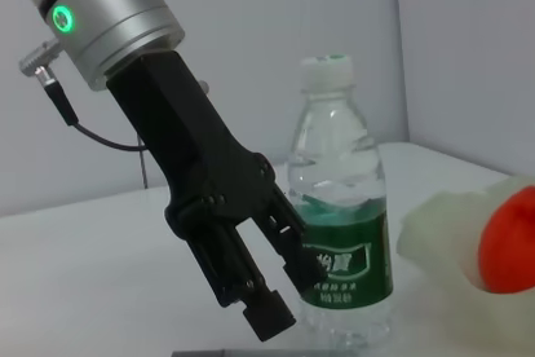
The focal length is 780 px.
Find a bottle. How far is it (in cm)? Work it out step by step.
Location: (334, 170)
Edge pixels: (328, 57), (349, 347)
Size in pixels = sqrt((349 - 328)**2 + (347 - 57)**2) = 291 px
Real size ~ 17.8 cm
Distance = focal length * real size / size in pixels = 780 * 17.8 / 291 = 47.7 cm
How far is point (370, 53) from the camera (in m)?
0.991
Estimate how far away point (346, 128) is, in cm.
46.2
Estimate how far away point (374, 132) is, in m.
1.017
